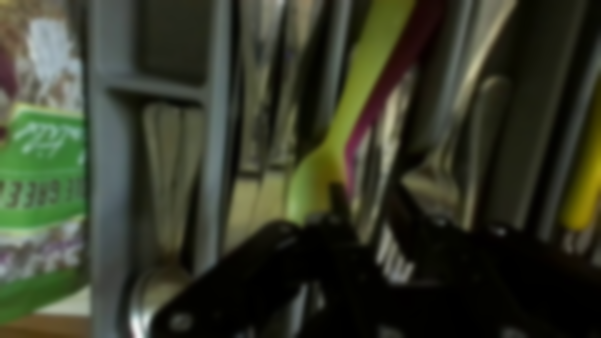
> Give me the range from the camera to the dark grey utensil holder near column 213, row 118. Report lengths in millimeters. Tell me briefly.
Roughly 193 millimeters from the viewpoint.
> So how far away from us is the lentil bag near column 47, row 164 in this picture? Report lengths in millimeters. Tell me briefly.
The camera is 175 millimeters from the lentil bag near column 47, row 164.
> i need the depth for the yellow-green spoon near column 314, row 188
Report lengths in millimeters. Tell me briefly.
The depth is 214 millimeters.
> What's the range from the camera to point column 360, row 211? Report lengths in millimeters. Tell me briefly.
That's 223 millimeters.
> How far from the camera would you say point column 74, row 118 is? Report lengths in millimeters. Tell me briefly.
Roughly 188 millimeters.
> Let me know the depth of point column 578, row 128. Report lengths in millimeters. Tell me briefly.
Looks like 177 millimeters.
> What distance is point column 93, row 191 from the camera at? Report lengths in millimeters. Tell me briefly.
207 millimeters from the camera.
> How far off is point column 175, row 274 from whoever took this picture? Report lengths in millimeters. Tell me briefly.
It's 240 millimeters away.
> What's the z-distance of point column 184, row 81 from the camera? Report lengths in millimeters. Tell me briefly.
The camera is 211 millimeters from point column 184, row 81.
